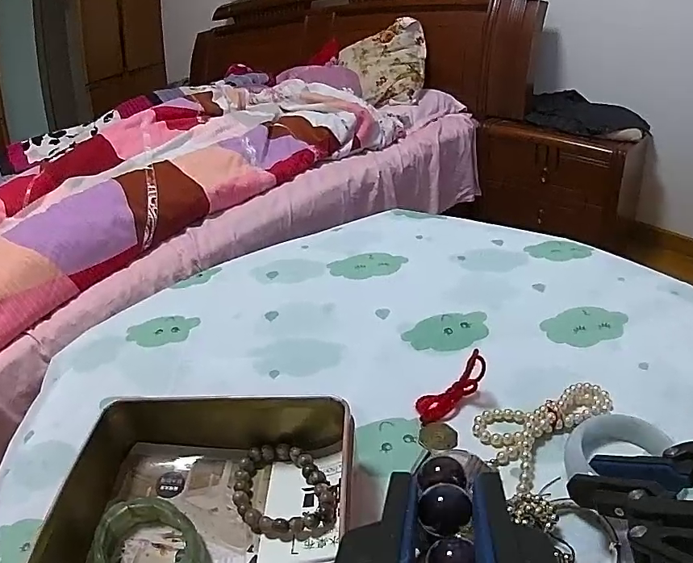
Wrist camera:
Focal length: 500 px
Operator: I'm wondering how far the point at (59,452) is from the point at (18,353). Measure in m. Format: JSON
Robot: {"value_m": 0.540}
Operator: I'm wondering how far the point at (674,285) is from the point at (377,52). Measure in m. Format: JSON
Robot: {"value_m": 1.660}
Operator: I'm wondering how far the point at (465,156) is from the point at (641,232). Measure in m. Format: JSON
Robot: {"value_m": 0.795}
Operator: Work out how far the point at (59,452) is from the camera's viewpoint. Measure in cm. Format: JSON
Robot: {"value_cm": 28.7}
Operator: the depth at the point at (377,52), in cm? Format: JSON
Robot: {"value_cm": 177.1}
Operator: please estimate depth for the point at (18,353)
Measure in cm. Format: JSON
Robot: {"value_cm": 69.6}
